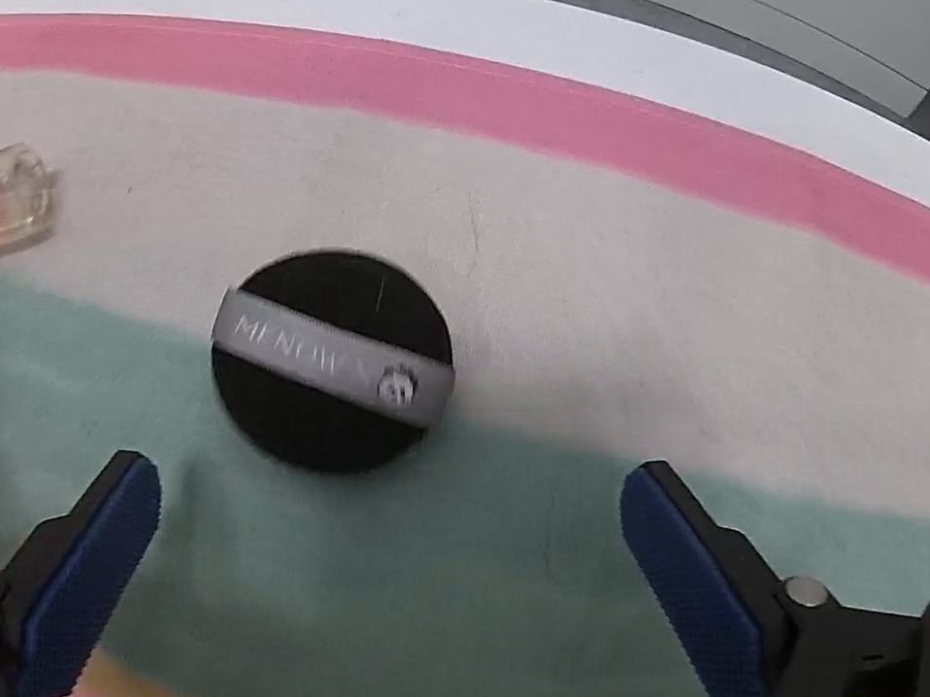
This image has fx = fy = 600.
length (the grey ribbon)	5.4 cm.
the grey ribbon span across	1.4 cm.
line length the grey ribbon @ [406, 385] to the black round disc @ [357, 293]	2.4 cm.
